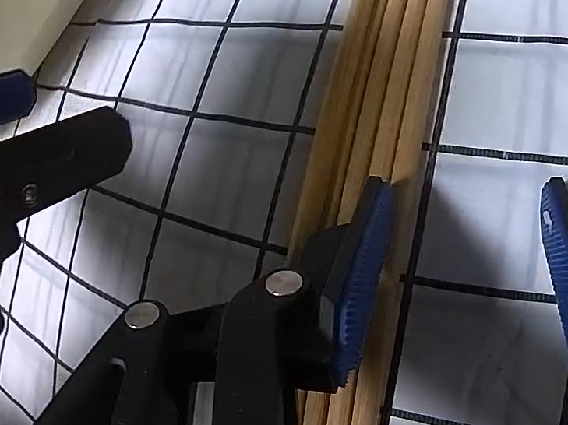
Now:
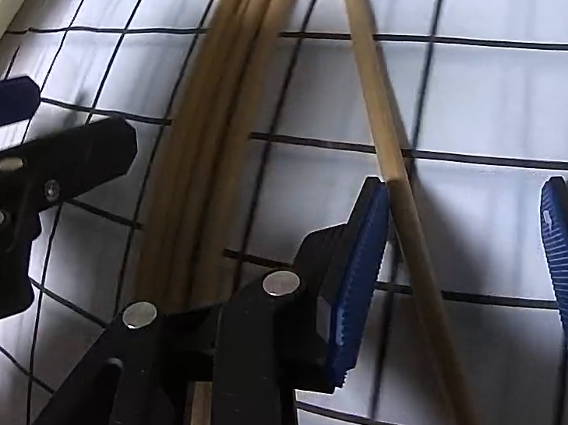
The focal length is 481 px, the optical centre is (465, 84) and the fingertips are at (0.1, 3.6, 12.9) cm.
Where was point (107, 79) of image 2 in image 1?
[209, 78]
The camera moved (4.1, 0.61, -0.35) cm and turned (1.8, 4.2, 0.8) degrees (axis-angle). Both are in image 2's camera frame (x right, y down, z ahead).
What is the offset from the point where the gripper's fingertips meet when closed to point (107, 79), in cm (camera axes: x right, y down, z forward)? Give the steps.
In image 1: (209, 78)
Lens distortion: too large to triangulate
Depth ≈ 15.9 cm
Right of the camera ≈ -14.9 cm
Down from the camera ≈ -0.2 cm
Offset = (right, down, depth) − fingertips = (-14.9, -0.2, 15.9) − (0.1, 3.6, 12.9) = (-15.0, -3.8, 3.0) cm
Is that point where the fingertips would close? no
